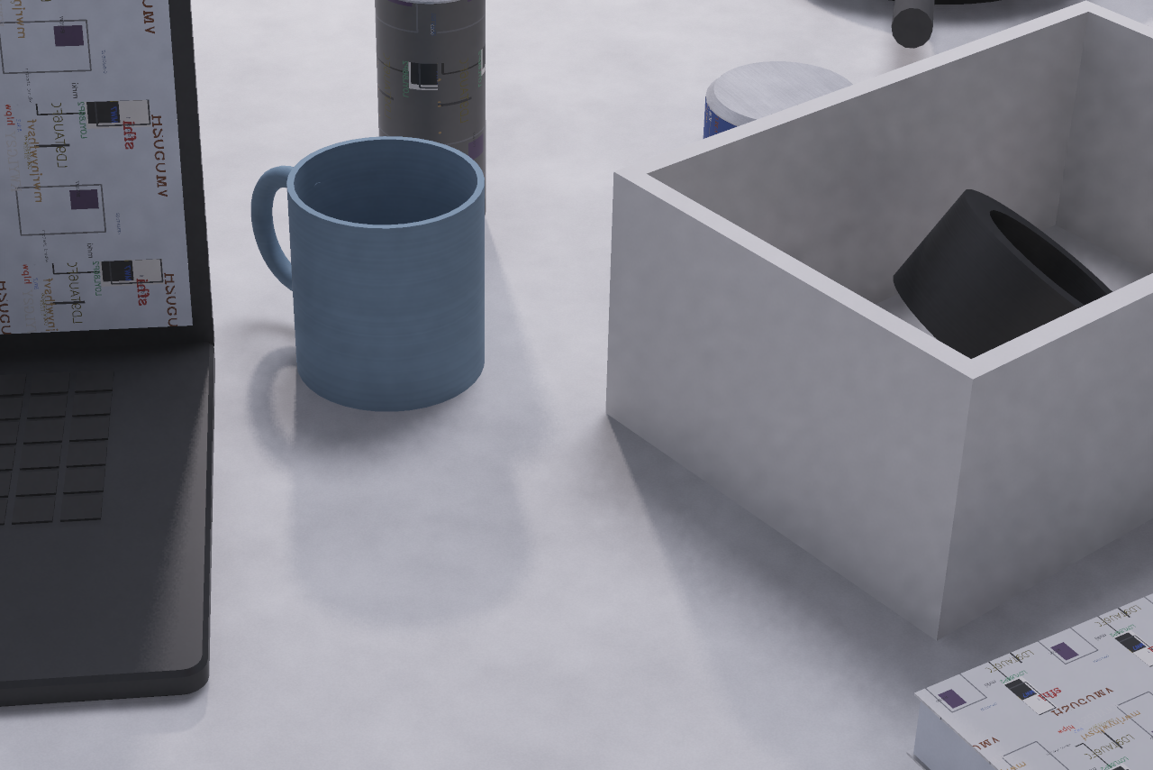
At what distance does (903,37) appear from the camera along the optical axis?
3.925ft

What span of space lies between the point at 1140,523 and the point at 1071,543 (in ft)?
0.156

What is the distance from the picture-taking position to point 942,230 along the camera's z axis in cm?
95.6

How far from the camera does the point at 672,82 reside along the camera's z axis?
50.51 inches

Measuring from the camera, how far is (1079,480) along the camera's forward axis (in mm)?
882

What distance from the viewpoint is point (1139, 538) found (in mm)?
924

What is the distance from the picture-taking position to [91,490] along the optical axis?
3.002 ft

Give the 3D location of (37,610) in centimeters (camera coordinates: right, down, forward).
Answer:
(-20.5, 8.6, 85.0)

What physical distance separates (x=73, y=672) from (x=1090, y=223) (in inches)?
22.34

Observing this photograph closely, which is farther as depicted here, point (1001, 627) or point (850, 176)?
point (850, 176)

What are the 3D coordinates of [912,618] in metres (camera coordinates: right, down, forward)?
(0.131, 0.091, 0.873)

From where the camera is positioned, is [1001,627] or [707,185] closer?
[1001,627]

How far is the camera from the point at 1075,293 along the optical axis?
1001 mm

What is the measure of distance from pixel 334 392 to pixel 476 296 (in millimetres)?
76

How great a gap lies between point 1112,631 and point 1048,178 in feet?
1.205

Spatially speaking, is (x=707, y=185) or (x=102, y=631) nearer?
(x=102, y=631)

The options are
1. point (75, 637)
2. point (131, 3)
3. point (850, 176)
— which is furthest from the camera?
point (850, 176)

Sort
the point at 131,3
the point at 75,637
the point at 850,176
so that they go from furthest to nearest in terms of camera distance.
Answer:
the point at 850,176, the point at 131,3, the point at 75,637

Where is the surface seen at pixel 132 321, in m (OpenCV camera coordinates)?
(-0.199, -0.029, 1.006)

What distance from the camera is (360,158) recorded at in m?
1.013

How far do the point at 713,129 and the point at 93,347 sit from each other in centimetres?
36.1

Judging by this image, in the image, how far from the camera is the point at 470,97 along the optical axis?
1084 millimetres

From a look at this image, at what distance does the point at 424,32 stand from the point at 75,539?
310 mm
